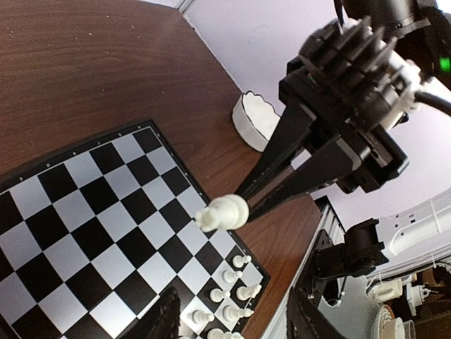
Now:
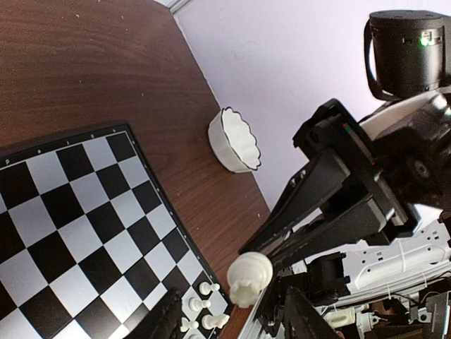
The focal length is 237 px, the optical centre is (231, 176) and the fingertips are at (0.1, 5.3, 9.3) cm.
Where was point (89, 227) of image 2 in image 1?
[124, 211]
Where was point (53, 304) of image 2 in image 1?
[95, 278]
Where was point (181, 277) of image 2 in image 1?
[214, 251]
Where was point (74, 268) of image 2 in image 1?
[112, 247]
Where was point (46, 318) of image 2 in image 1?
[89, 291]
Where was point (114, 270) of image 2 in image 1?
[149, 246]
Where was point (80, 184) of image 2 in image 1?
[113, 176]
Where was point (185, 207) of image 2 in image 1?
[215, 188]
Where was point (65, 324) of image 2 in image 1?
[105, 295]
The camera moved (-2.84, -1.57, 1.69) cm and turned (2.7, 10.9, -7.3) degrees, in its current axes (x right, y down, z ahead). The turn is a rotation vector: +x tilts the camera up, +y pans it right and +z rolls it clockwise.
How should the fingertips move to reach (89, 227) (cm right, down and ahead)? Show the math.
Match in image 1: (124, 211)
Lens distortion: too large to triangulate
Depth by eye ~ 17.9 cm
Right of the camera ~ -12.4 cm
Down from the camera ~ 4.5 cm
Offset = (right, down, depth) - fingertips = (-12.4, 4.5, 17.9) - (0.1, 5.3, 9.3) = (-12.5, -0.8, 8.6) cm
Between the fingers? no
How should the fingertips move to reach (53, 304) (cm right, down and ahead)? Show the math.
Match in image 1: (95, 278)
Lens distortion: too large to triangulate
Depth by eye ~ 12.4 cm
Right of the camera ~ -13.2 cm
Down from the camera ~ 9.4 cm
Offset = (right, down, depth) - fingertips = (-13.2, 9.4, 12.4) - (0.1, 5.3, 9.3) = (-13.3, 4.1, 3.1) cm
Between the fingers? no
